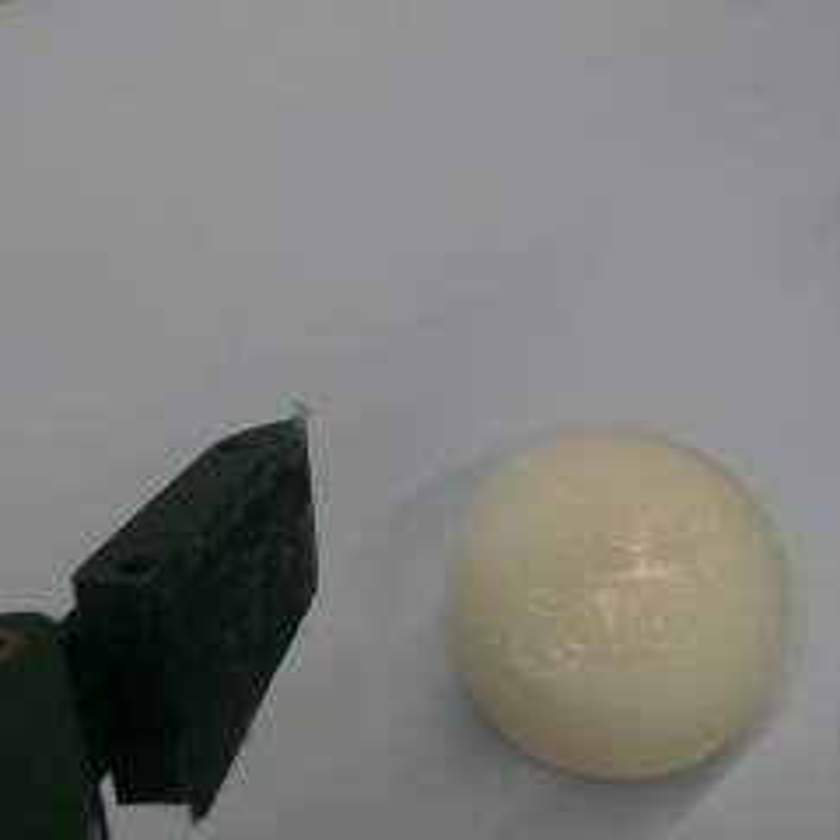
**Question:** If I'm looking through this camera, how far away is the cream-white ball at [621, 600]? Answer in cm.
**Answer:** 14

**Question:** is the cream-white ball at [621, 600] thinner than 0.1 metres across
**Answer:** yep

